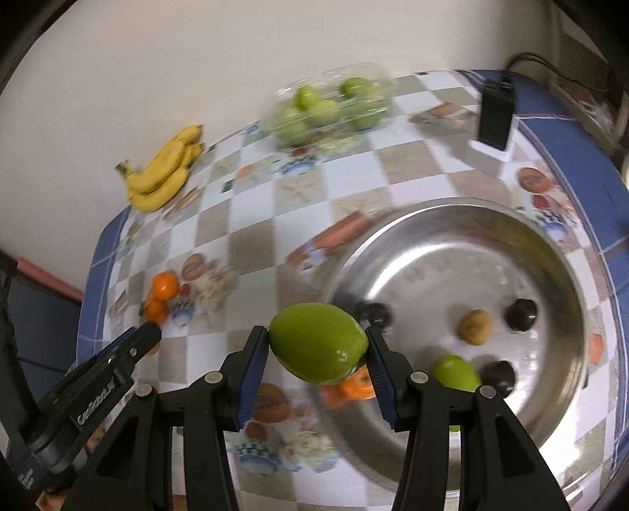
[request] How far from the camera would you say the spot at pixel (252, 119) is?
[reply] 393 mm
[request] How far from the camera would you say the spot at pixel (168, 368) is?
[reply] 258 mm
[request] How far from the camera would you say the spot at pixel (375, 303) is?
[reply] 182 mm
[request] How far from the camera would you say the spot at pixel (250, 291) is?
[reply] 250 mm
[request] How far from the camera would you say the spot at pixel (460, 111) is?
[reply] 237 mm
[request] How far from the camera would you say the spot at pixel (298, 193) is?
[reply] 273 mm
